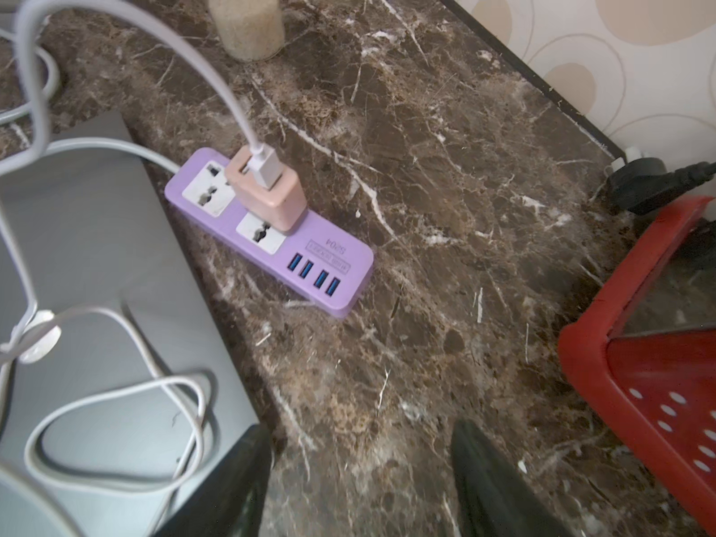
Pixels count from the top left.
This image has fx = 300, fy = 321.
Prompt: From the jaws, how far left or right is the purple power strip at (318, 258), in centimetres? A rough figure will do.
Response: left: 3cm

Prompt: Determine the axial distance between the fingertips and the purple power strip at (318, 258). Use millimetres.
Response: 126mm

